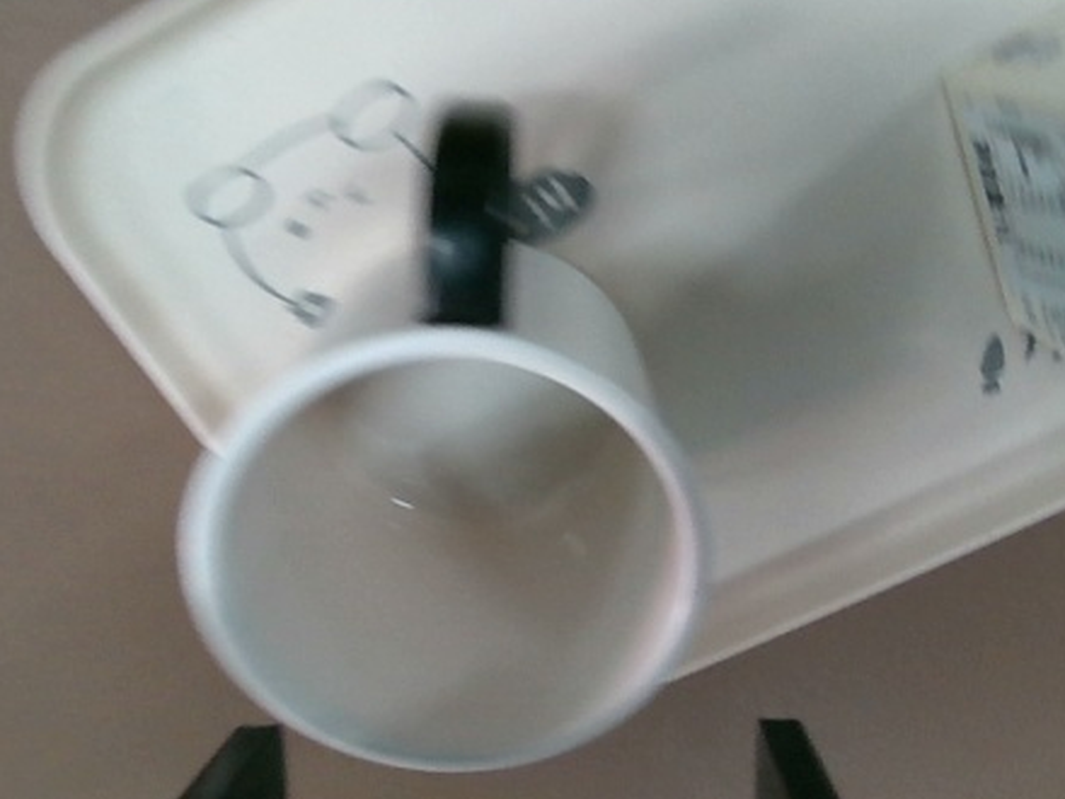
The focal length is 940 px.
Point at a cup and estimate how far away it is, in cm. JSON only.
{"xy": [439, 555], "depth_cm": 24.4}
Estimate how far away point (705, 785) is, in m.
0.315
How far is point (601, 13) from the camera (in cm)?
21.4
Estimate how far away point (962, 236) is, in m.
0.241
